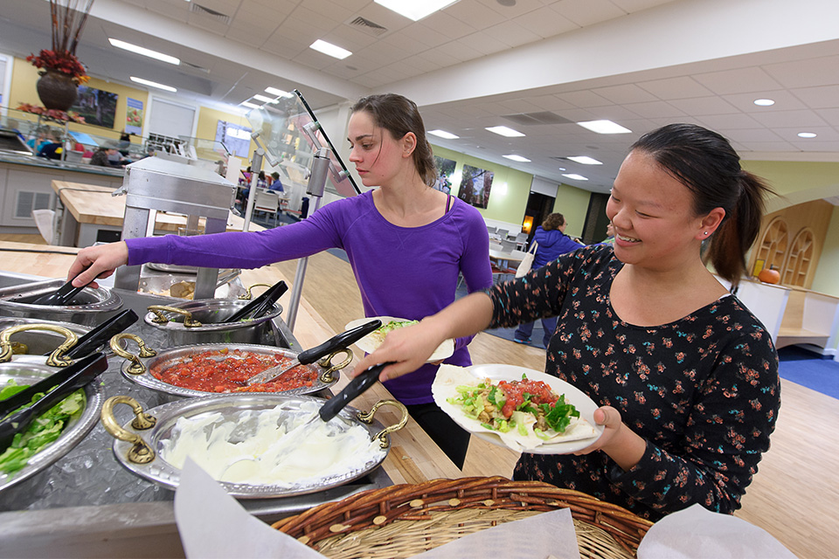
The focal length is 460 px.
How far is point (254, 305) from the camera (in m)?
1.370
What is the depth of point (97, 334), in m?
0.922
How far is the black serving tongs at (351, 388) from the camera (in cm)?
79.2
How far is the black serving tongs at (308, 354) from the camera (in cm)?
97.5
